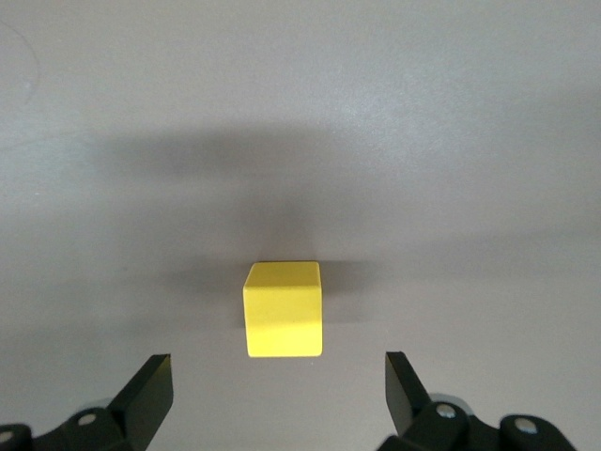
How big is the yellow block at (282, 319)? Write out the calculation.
Actual size ≈ 6.5 cm
Opposite edges: (282, 261), (282, 357)
Size in the image = 357 - 261 = 96 px
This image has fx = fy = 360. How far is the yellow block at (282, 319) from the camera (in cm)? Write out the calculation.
Distance = focal length * actual size / size in the image = 360 * 6.5 / 96 = 24.4 cm
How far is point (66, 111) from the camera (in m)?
0.25
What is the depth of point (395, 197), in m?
0.26
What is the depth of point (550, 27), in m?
0.23
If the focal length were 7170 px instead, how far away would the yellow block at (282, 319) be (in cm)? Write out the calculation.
Distance = focal length * actual size / size in the image = 7170 * 6.5 / 96 = 485.5 cm
